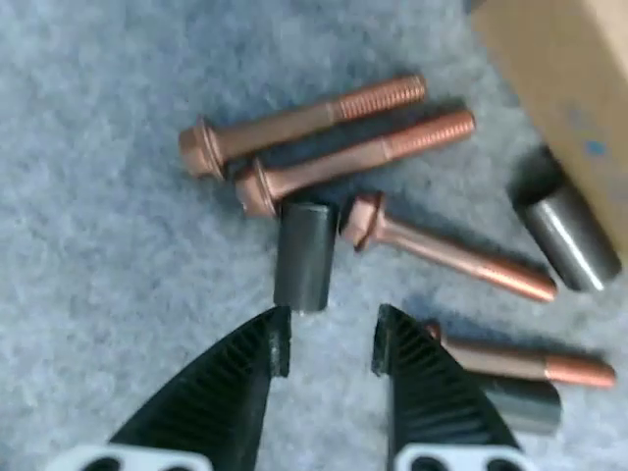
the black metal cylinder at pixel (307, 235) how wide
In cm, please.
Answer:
1.7 centimetres.
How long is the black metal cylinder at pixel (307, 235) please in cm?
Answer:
3.5 centimetres.
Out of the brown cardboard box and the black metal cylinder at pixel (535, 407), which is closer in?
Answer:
The brown cardboard box.
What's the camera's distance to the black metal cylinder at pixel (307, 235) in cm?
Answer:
13.4 centimetres.
